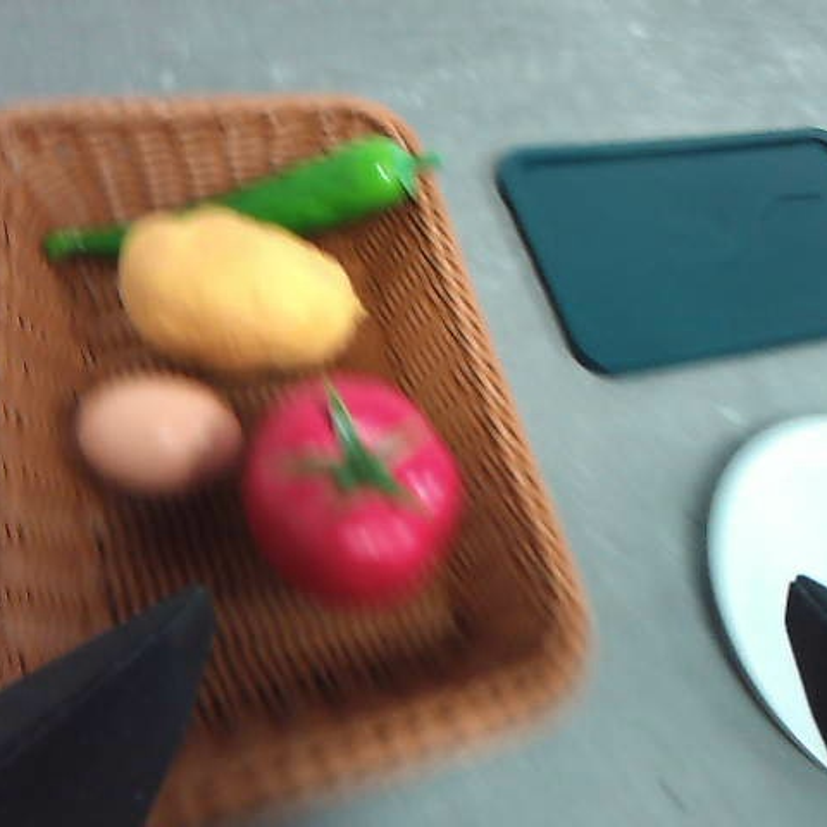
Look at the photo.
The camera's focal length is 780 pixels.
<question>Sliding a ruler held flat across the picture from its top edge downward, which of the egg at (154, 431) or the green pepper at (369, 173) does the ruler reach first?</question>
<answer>The green pepper</answer>
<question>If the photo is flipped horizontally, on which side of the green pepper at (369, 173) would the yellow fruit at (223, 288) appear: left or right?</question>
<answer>Right</answer>
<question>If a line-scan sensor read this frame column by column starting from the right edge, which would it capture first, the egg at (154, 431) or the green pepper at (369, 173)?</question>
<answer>The green pepper</answer>
